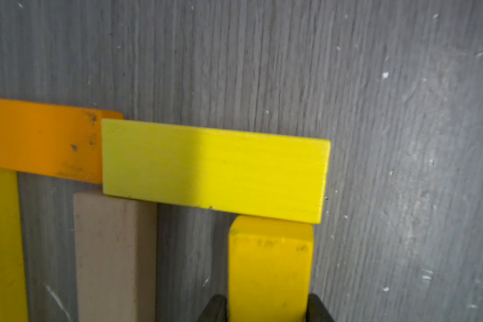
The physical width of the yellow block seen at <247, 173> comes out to 1.1 in.
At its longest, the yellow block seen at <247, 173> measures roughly 3.4 in.
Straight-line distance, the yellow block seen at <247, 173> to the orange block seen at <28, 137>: 3.7 in.
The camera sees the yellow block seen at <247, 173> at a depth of 3.3 in.
